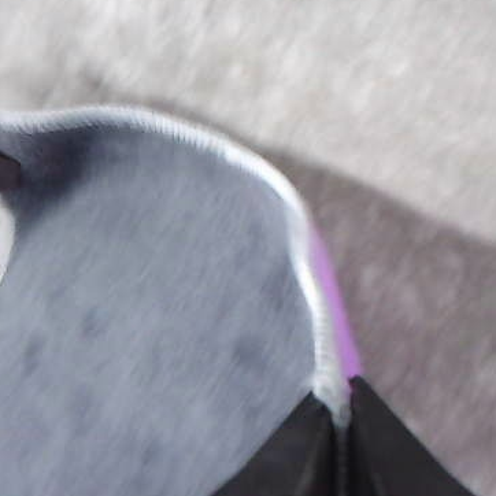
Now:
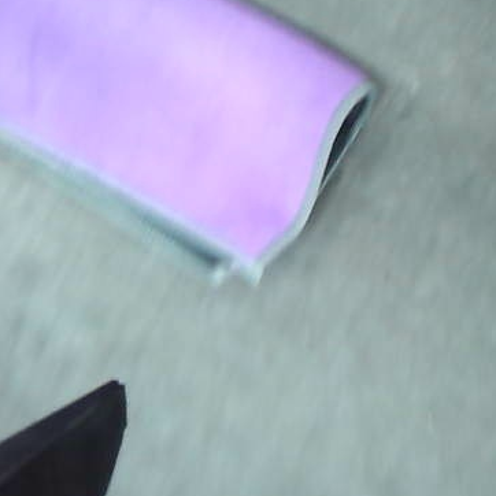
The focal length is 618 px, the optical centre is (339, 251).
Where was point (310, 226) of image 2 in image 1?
out of view
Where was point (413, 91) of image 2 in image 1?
out of view
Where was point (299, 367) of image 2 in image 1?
out of view
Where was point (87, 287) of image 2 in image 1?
out of view
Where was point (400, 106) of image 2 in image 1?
out of view
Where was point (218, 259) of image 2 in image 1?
out of view
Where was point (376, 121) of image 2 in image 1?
out of view
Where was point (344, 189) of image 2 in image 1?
out of view
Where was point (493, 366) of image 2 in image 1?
out of view
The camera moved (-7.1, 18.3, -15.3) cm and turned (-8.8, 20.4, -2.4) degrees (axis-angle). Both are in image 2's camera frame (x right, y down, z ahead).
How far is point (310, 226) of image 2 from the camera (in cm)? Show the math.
In image 1: out of view, so can't triangulate
Estimated depth ≈ 31.2 cm
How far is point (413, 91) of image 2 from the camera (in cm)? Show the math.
In image 1: out of view, so can't triangulate
Estimated depth ≈ 30.7 cm
